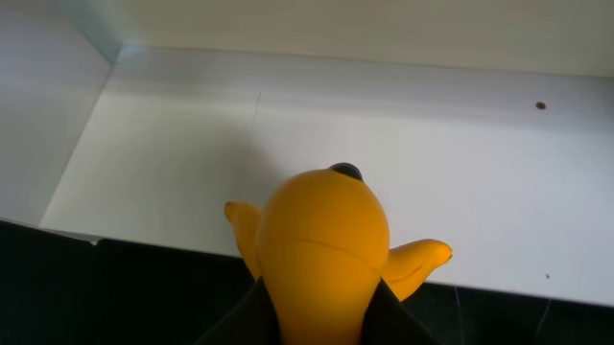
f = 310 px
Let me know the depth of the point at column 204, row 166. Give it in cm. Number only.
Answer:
26.6
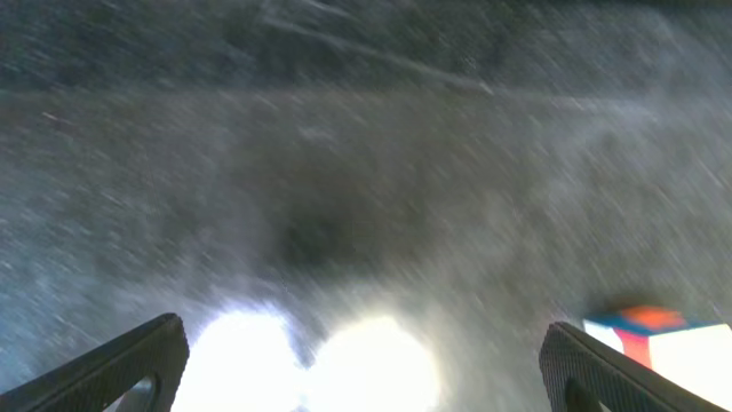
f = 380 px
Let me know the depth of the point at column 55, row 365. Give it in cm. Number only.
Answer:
20.3
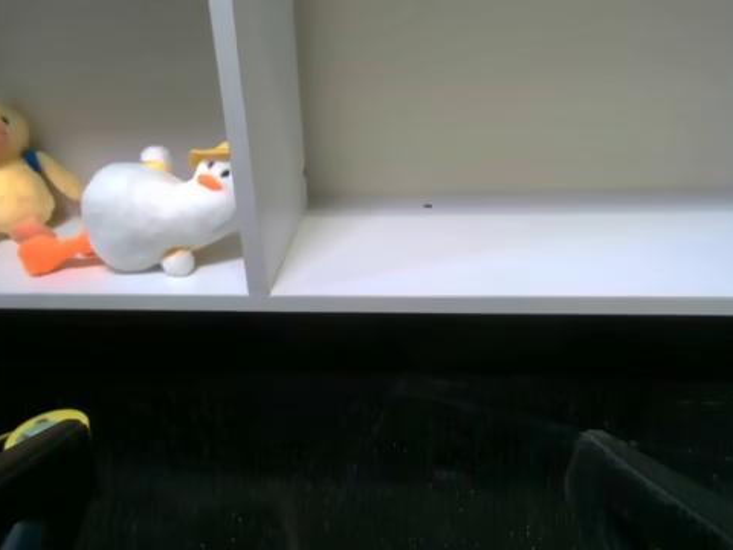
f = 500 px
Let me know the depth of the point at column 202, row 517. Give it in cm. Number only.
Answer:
27.2
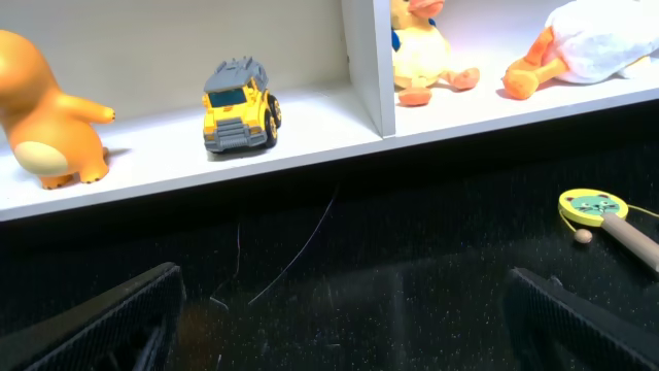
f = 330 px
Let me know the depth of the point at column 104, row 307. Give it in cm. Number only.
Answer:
6.8
